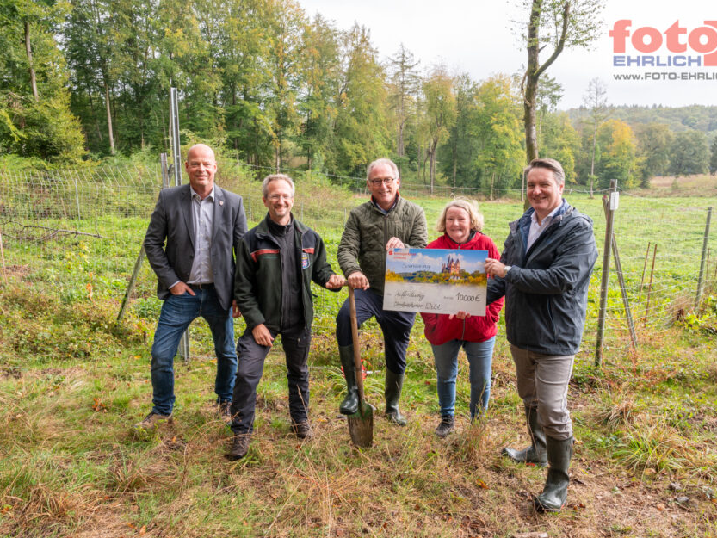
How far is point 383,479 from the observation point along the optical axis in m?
2.88

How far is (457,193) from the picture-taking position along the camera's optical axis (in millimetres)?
41442

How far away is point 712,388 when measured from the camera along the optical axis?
4.33 meters

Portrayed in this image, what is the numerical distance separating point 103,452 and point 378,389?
2.22 m

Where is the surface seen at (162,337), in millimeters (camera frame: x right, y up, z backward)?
(-1417, -491, -3239)

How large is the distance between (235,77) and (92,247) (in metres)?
27.4

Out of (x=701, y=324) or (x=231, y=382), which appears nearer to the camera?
(x=231, y=382)

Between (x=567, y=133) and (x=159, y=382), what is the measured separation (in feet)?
181

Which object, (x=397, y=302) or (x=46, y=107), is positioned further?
(x=46, y=107)

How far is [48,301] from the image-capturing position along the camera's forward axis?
5.88 m

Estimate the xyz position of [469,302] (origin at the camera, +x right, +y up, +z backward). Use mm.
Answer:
(743, -224, -2957)

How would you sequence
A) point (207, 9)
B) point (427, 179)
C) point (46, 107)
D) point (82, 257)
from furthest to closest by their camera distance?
point (427, 179) > point (207, 9) > point (46, 107) > point (82, 257)

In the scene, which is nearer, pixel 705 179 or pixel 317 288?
pixel 317 288

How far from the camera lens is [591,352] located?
4895 millimetres

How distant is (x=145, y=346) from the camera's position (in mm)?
5080

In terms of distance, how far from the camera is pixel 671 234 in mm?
16831

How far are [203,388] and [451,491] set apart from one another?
249cm

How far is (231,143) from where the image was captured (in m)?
32.2

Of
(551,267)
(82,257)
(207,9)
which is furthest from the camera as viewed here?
(207,9)

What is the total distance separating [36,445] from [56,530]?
3.20ft

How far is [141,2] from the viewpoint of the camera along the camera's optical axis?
102 ft

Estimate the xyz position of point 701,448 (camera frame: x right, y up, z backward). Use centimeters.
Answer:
(261, -137, -334)

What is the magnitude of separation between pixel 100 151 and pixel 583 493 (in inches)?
1426
